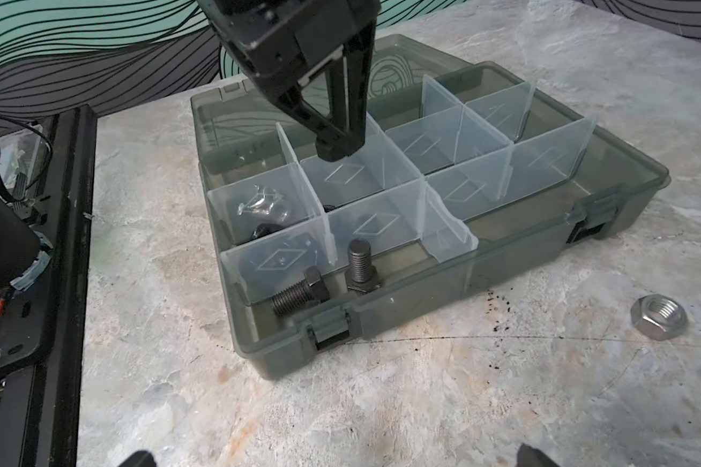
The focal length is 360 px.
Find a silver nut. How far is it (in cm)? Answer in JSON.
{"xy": [658, 315], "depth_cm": 22.3}
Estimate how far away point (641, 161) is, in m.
0.247
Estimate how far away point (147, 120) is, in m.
0.478
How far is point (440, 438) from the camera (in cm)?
20.3
